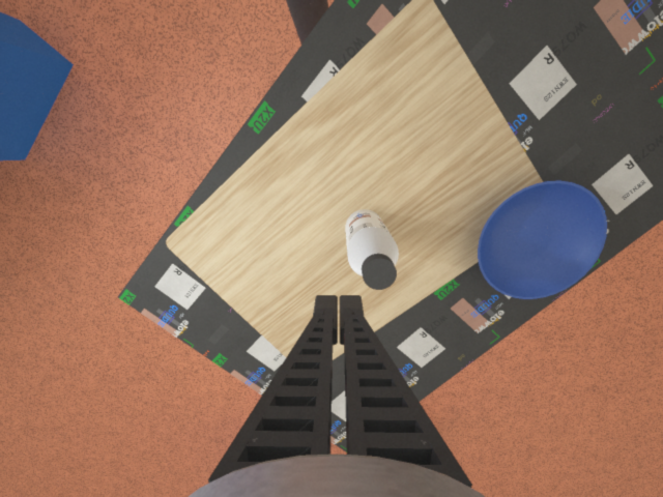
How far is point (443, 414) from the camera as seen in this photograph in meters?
1.641

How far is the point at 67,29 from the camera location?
1070 millimetres

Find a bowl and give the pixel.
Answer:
(542, 239)

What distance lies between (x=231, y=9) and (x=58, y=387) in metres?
2.160

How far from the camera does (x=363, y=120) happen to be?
35.4cm

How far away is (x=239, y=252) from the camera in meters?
0.415

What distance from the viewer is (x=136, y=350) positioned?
1.545 metres

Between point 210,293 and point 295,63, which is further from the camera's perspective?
point 210,293

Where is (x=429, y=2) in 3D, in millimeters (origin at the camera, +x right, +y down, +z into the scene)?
(108, -272, 314)

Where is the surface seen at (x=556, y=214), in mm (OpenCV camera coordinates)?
(302, -45, 380)

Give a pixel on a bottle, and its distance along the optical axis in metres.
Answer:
(371, 250), 0.264 metres

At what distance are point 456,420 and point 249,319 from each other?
172.5 cm

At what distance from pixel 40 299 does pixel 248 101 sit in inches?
57.86

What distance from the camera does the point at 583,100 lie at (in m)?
0.342

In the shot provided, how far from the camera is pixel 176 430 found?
1732mm

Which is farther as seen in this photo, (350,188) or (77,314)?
(77,314)

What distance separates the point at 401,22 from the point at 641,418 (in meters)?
2.454

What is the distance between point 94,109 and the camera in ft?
3.799
